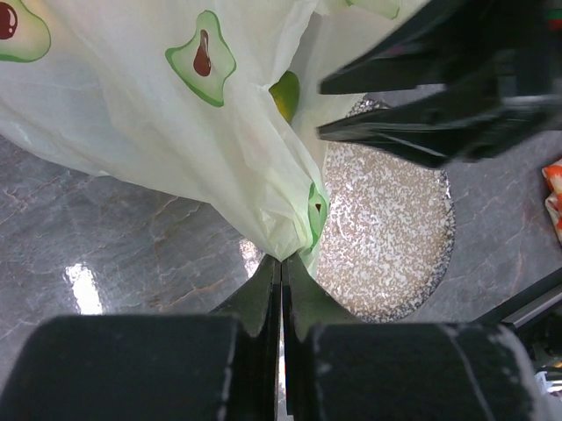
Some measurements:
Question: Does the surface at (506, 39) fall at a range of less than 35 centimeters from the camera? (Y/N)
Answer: Y

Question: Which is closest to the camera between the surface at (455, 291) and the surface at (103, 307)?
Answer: the surface at (103, 307)

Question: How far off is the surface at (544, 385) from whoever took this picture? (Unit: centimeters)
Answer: 54.8 centimeters

